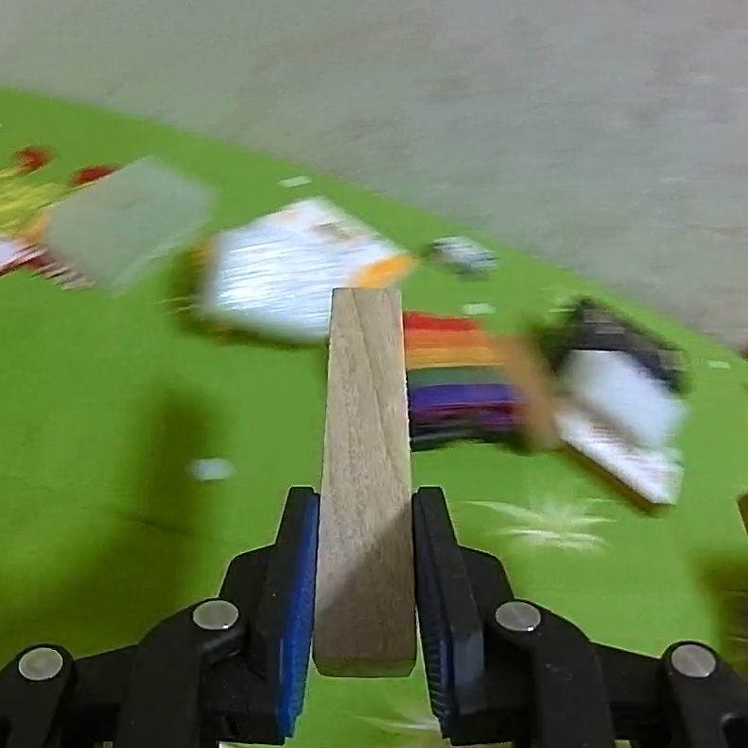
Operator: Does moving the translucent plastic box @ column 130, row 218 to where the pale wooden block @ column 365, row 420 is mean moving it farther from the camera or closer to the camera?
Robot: Closer
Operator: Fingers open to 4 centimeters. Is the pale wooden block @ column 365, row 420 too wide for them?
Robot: No
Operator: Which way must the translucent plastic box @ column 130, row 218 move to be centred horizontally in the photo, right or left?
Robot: Right
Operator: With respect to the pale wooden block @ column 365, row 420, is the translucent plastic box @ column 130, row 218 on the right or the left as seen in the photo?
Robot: Left
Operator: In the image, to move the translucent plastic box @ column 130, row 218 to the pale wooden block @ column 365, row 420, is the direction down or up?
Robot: Down
